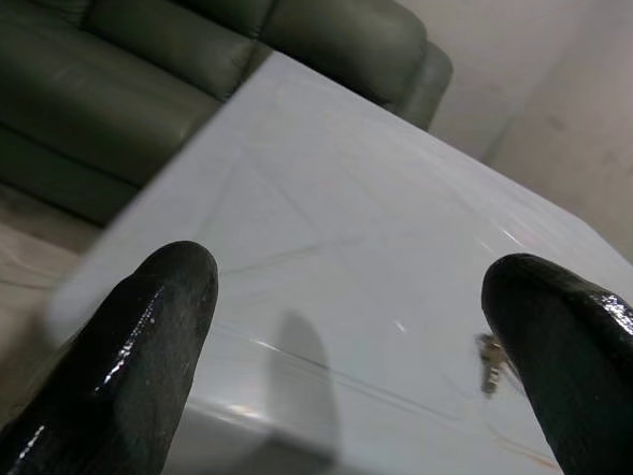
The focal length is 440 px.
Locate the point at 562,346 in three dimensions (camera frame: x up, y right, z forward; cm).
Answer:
(-1.9, 4.2, 7.3)

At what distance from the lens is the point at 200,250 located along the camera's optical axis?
0.320 feet

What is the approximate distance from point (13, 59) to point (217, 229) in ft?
3.162

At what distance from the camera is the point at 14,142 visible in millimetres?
987

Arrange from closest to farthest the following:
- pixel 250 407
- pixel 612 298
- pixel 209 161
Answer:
pixel 612 298, pixel 250 407, pixel 209 161

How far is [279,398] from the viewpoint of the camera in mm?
146

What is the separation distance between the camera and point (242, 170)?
0.289 metres

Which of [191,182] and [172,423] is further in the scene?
[191,182]

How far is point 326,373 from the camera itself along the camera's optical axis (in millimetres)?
168

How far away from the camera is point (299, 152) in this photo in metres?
0.382

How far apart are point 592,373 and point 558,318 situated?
0.011m

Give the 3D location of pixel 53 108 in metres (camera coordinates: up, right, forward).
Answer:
(0.275, -0.558, 0.913)

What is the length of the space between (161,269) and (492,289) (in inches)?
2.83

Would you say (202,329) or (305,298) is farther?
(305,298)

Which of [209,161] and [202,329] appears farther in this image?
[209,161]

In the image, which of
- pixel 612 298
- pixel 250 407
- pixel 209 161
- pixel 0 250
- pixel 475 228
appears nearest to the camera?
pixel 612 298

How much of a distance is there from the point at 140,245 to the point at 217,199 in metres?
0.070

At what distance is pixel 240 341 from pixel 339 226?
0.145 metres

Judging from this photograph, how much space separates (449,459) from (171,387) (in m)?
0.126

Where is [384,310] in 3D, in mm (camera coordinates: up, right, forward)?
(-38, 36, 227)

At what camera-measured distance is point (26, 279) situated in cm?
95.1

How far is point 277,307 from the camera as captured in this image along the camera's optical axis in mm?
186

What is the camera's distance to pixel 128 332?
6.4 cm
